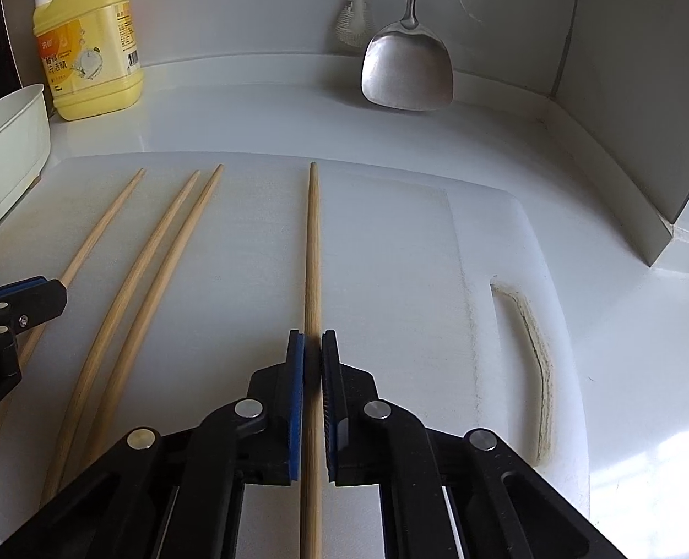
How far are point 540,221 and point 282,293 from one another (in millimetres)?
195

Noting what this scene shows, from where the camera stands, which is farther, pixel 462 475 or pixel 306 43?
pixel 306 43

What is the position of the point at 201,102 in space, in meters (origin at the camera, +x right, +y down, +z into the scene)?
(-0.156, -0.199, 0.316)

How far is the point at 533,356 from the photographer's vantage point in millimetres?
142

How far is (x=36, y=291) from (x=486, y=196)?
26.5 cm

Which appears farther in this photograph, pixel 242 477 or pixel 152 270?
pixel 152 270

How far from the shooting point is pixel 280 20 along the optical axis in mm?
308

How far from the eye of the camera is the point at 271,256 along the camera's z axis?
16.2 cm

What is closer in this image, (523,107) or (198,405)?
(198,405)

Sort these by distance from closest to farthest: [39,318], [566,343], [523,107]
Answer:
[39,318] < [566,343] < [523,107]

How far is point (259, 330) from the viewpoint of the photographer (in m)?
0.135

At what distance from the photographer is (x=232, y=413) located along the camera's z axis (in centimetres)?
7.4

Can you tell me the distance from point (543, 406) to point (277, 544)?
12.0 centimetres

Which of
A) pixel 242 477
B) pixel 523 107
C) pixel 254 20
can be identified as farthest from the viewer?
pixel 523 107

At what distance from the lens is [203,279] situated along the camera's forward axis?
0.488 ft

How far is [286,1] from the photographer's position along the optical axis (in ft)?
0.951

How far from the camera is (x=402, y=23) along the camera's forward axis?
10.46 inches

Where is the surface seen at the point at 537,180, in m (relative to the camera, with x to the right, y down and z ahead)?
(0.175, -0.085, 0.260)

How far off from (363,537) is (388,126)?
0.994ft

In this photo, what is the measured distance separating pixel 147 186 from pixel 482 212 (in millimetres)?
220

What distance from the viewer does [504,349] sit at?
0.142 m

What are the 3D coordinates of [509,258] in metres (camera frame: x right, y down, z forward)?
(0.095, -0.011, 0.178)

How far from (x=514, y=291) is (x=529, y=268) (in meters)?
0.024
